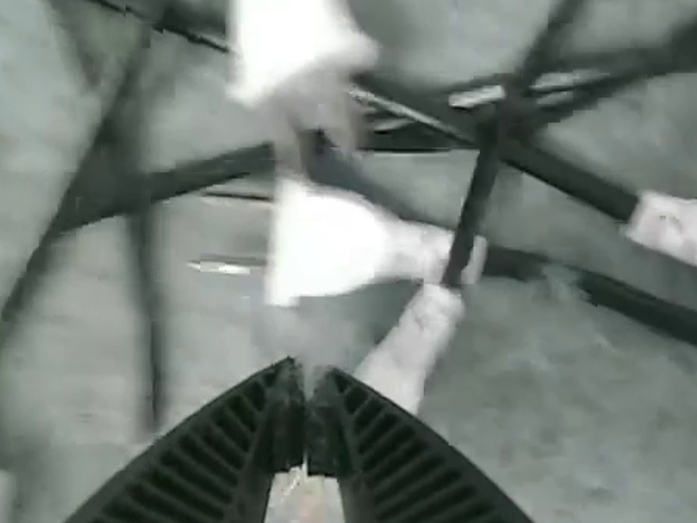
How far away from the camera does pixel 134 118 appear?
153mm

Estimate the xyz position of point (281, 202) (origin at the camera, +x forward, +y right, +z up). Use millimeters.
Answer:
(145, -14, 12)

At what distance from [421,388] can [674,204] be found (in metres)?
0.062

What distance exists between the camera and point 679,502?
14.4 centimetres

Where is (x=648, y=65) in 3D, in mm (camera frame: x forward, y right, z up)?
(138, 58, 38)

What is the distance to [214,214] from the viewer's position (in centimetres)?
15.2

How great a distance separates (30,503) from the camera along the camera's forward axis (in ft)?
0.533

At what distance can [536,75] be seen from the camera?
0.141 m

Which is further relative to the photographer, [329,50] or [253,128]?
[253,128]

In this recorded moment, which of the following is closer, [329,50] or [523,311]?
[329,50]

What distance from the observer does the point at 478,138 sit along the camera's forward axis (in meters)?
0.143

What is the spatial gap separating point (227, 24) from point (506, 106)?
0.060m

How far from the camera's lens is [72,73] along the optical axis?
15.4 cm

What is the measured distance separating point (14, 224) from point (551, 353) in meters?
0.122

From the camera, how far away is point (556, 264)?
0.143 metres

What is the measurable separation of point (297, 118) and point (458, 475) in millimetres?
74

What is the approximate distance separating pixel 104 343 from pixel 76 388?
0.50 inches

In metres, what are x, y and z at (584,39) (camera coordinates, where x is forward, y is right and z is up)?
(0.140, 0.046, 0.044)

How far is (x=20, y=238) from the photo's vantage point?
0.527 ft

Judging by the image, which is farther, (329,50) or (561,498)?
(561,498)
